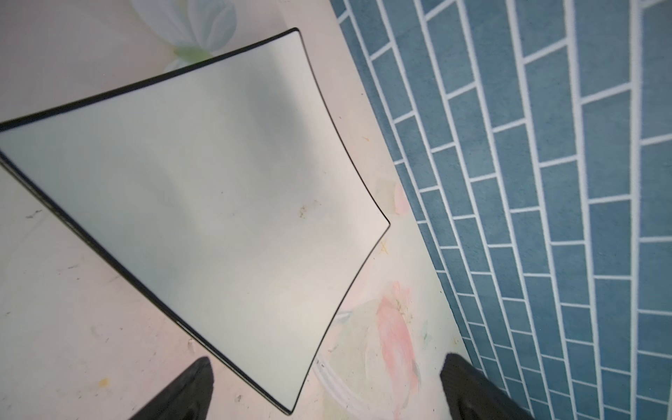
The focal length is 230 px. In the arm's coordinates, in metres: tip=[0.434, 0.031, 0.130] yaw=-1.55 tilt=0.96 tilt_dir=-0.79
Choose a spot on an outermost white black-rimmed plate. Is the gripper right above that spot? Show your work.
Outermost white black-rimmed plate: at (194, 169)
Where the gripper would land: (209, 319)
Offset right in the image ~ -0.017 m
Offset up in the image ~ 0.103 m
Image right, in the arm's axes = (cos(yaw), sin(yaw)) = (cos(-1.55), sin(-1.55)) = (0.021, -1.000)
Image up, in the arm's axes = (-sin(yaw), cos(yaw)) = (1.000, 0.021)
Move = offset right * image right + offset up * image up = -0.017 * (0.021, -1.000) + 0.103 * (1.000, 0.021) = (0.103, 0.019) m
New position = tip + move = (0.434, 0.031) + (0.103, 0.019) = (0.537, 0.050) m
Distance to move = sqrt(0.103**2 + 0.019**2) = 0.105 m
Lined up (within 0.02 m)? 0.105 >= 0.02, so no
